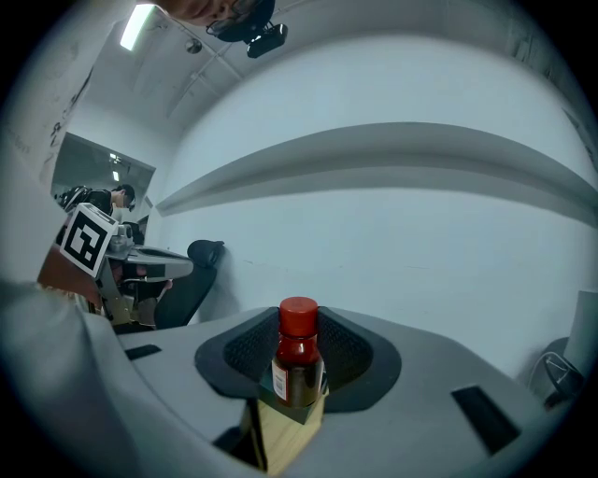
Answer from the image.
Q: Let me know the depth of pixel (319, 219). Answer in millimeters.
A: Pixel (319, 219) has a depth from the camera of 562 mm.
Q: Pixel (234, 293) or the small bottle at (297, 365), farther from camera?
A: Comparing the small bottle at (297, 365) and pixel (234, 293), the more distant object is pixel (234, 293).
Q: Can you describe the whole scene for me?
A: A fisheye view shows a small dark reddish-brown bottle with a red cap in front of a grey device with black pads. Behind it is a plain white wall with a long ledge, and a black and white square marker is on the left. Part of a person's head with dark headgear shows at the top, and more of the room with a person is visible on the left.
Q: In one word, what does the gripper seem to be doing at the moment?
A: Holding
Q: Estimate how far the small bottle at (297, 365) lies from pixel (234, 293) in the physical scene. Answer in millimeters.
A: From pixel (234, 293) to the small bottle at (297, 365) it is 752 mm.
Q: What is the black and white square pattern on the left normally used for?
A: Visual tracking or locating by cameras
